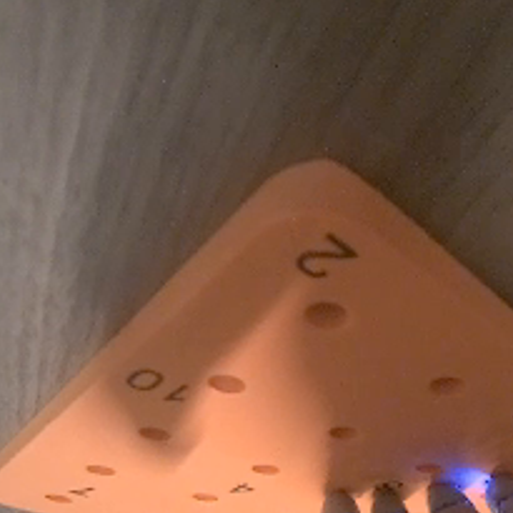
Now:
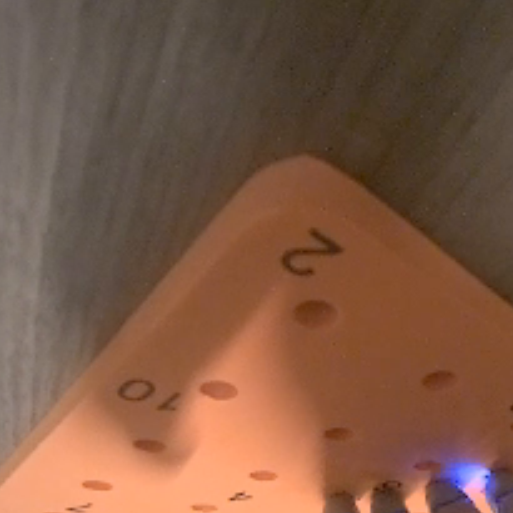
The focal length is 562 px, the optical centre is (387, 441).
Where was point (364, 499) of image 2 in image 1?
[364, 497]
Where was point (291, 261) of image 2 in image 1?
[306, 263]
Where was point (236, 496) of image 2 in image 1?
[238, 488]
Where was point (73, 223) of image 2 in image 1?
[88, 209]
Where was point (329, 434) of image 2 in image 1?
[333, 432]
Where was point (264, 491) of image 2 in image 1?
[265, 484]
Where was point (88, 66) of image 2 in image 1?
[112, 54]
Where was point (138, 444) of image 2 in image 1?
[144, 432]
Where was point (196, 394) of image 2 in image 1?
[204, 386]
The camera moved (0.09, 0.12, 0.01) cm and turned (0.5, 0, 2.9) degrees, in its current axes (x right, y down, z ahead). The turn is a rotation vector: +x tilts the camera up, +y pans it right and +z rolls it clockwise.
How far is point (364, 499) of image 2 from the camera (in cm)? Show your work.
In image 1: (364, 497)
Lens distortion: small
Without the rotation = (364, 497) rotated by (-0.5, 0, -2.9) degrees = (367, 503)
Parallax in y = 503 − 499 = 4 px, too small to triangulate
Estimated depth ≈ 16.8 cm
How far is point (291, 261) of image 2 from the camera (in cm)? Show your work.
In image 1: (306, 263)
Lens distortion: small, but non-square pixels can throw off triangulation
Estimated depth ≈ 8.7 cm
